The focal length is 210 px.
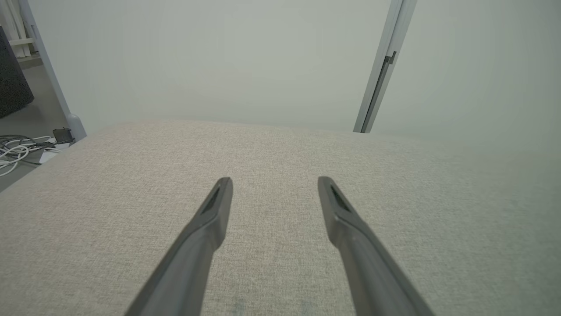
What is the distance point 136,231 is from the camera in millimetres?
202

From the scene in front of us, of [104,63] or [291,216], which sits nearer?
[291,216]

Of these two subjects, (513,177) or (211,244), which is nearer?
(211,244)

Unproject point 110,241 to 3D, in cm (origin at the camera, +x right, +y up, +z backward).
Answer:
(-15.6, -6.8, -19.2)

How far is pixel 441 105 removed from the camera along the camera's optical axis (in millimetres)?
702

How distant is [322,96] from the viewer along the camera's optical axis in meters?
0.682

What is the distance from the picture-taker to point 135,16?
54.3 cm

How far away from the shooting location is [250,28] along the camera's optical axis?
1.885 feet

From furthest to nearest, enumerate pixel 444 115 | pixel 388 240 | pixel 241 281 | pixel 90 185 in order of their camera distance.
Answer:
pixel 444 115 → pixel 90 185 → pixel 388 240 → pixel 241 281

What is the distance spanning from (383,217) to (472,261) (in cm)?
8.7

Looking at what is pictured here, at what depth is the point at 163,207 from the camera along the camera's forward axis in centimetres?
22.8

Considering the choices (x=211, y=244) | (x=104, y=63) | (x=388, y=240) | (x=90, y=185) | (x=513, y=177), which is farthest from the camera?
(x=104, y=63)

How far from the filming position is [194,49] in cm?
59.6

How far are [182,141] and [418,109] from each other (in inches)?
29.05

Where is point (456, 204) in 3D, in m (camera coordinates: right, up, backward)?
(0.219, -0.047, -0.264)

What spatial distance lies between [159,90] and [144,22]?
17.8 cm

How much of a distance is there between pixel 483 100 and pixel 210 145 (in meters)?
0.866

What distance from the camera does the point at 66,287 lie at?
158 mm

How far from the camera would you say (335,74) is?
64.8 centimetres

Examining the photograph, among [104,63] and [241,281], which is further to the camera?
[104,63]

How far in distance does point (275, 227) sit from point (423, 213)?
172 mm

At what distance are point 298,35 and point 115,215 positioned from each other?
0.597 m

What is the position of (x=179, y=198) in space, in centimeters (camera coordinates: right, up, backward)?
(-11.4, -3.5, -24.0)
